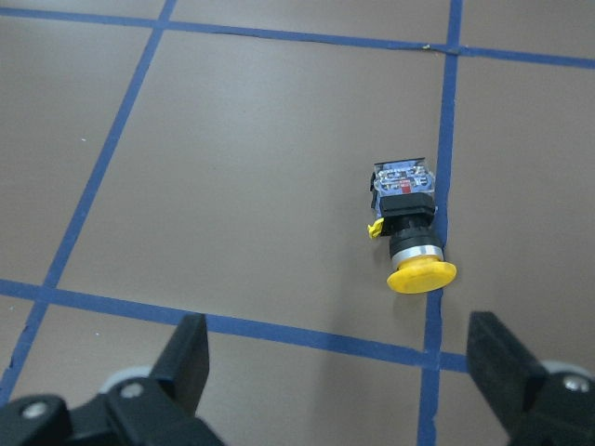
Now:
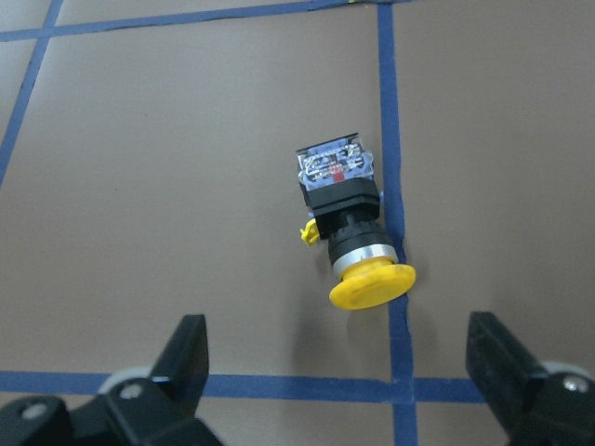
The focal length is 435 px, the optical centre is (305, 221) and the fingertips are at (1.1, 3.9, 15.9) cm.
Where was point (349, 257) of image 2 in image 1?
[407, 252]
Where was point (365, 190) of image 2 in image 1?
[426, 203]
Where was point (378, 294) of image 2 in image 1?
[426, 283]
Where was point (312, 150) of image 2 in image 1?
[387, 166]
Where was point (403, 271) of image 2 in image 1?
[449, 268]
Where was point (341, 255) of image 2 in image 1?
[401, 249]
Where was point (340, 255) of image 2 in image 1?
[401, 249]
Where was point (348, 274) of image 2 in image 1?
[404, 265]
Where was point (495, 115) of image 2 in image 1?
[529, 161]
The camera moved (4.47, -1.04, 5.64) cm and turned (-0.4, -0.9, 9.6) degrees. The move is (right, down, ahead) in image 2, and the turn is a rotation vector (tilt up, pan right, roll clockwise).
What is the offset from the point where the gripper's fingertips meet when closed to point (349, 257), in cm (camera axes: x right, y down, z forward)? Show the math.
In image 1: (407, 252)
Lens distortion: small
Corrected for the turn = (407, 252) rotated by (0.4, 0.9, -9.6) degrees = (418, 231)
Disparity in x = 418 - 349 = 69 px
Pixels from centre = 418 - 305 = 113 px
Depth = (focal length · move right - pixels from centre · move ahead) / disparity = (435 · 4.47 - 113 · 5.64) / 69 = (1944.45 - 637.32) / 69 = 1307.13 / 69 = 18.9 cm
Right of the camera = (x - centre x) · depth / focal length = (349 - 305) · 18.9 / 435 = 1.9 cm
Down from the camera = (y - centre y) · depth / focal length = (257 - 221) · 18.9 / 435 = 1.6 cm
Offset = (right, down, depth) - fingertips = (1.9, 1.6, 18.9) - (1.1, 3.9, 15.9) = (0.8, -2.3, 3.0) cm
If I closed now, would that point be between the fingertips? no
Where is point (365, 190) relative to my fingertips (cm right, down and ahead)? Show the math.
In image 1: (426, 203)
Lens distortion: small
Corrected for the turn = (426, 203) rotated by (0.4, 0.9, -9.6) degrees = (428, 179)
Disparity in x = 428 - 365 = 63 px
Pixels from centre = 428 - 305 = 123 px
Depth = (focal length · move right - pixels from centre · move ahead) / disparity = (435 · 4.47 - 123 · 5.64) / 63 = (1944.45 - 693.72) / 63 = 1250.73 / 63 = 19.9 cm
Right of the camera = (x - centre x) · depth / focal length = (365 - 305) · 19.9 / 435 = 2.7 cm
Down from the camera = (y - centre y) · depth / focal length = (190 - 221) · 19.9 / 435 = -1.4 cm
Offset = (right, down, depth) - fingertips = (2.7, -1.4, 19.9) - (1.1, 3.9, 15.9) = (1.6, -5.3, 4.0) cm
If I closed now, would that point be between the fingertips? no
